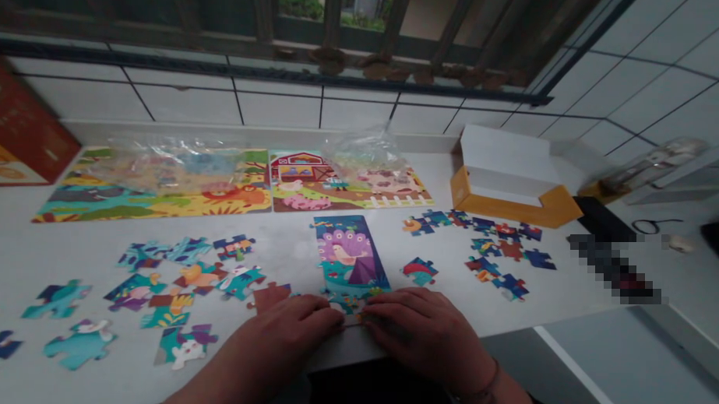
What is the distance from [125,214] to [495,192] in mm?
680

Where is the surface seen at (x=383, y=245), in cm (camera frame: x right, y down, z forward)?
(3.9, 9.5, 39.3)

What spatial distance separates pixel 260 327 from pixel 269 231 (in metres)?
0.20

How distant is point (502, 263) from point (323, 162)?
42.4 cm

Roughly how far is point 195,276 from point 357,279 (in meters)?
0.21

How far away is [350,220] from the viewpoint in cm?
42.6

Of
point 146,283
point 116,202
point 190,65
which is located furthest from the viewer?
point 190,65

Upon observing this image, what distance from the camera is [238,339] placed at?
20.3 centimetres

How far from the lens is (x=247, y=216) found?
1.295 feet

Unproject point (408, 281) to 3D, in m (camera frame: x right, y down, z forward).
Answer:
(0.071, 0.154, 0.350)

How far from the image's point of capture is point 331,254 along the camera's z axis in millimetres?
362

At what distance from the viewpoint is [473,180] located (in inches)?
22.14

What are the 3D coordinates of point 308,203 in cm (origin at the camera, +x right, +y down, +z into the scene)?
(-9.0, 0.4, 44.2)

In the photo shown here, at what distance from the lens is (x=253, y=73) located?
43.9 centimetres

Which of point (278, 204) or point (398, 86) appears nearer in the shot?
point (278, 204)

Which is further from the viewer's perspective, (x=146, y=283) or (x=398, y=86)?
(x=398, y=86)

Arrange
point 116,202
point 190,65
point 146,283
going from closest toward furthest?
point 146,283 → point 116,202 → point 190,65

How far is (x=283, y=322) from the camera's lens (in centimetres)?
21.1

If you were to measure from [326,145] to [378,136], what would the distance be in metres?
0.12

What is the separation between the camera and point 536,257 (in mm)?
431

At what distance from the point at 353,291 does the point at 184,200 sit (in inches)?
12.85

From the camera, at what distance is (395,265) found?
36.7cm
